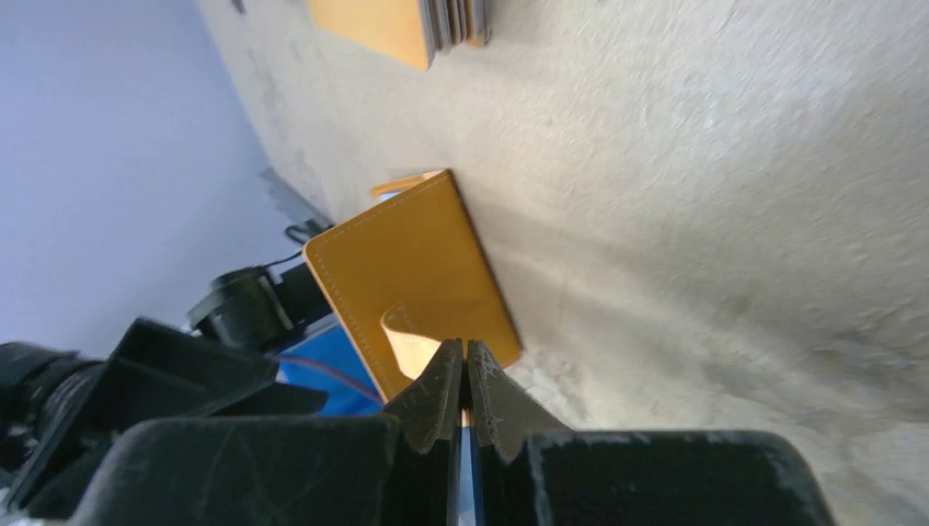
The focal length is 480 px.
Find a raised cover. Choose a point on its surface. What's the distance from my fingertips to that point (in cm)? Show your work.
Where the fingertips would meet: pixel (467, 354), depth ≈ 14.8 cm
Raised cover: pixel (416, 263), depth ≈ 21.2 cm
Ahead = object depth - fingertip depth = 21.2 - 14.8 = 6.4 cm
Right of the fingertips ≈ -2.3 cm
Down from the fingertips ≈ -2.9 cm
Straight-line distance = √(ahead² + right² + down²) = √(6.4² + (-2.3)² + (-2.9)²) = 7.4 cm
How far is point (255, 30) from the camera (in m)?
0.39
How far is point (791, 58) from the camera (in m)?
0.09
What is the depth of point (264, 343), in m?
0.45
